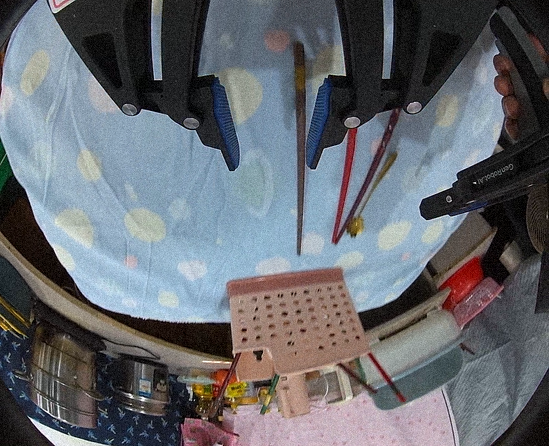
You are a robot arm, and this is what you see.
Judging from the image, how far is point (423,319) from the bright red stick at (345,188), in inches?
28
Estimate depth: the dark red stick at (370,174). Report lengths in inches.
8
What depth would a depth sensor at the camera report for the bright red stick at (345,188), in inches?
9
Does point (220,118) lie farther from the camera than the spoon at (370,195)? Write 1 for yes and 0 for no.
0
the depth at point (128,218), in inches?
8
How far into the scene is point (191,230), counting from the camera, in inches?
9
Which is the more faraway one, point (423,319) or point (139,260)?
point (423,319)
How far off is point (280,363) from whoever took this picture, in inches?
8
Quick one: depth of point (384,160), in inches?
8
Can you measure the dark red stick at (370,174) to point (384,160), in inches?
1
